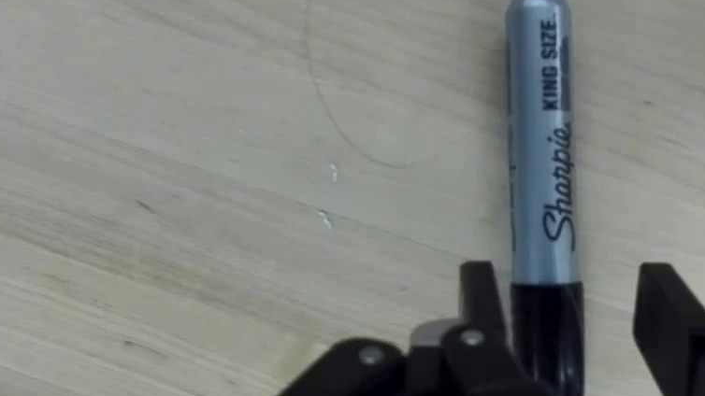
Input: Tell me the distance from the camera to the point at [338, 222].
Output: ~23.2 cm.
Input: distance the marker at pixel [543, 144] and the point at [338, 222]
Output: ~7.2 cm.
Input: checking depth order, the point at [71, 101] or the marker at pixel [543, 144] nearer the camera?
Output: The marker at pixel [543, 144].
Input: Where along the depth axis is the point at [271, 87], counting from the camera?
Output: ~23.8 cm.
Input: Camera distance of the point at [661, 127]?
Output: ~21.9 cm.
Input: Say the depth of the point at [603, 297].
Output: ~21.8 cm.
